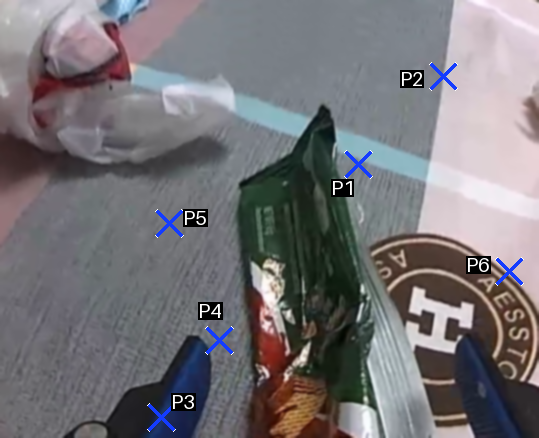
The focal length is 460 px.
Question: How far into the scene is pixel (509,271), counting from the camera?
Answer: 17.4 centimeters.

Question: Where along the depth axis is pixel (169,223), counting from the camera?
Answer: 17.4 centimeters.

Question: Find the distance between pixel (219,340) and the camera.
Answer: 15.0 centimeters.

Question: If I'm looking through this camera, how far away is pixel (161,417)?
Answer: 8.6 centimeters.

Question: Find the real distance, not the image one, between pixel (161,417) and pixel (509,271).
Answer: 15.3 centimeters.

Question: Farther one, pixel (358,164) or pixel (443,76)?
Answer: Pixel (443,76).

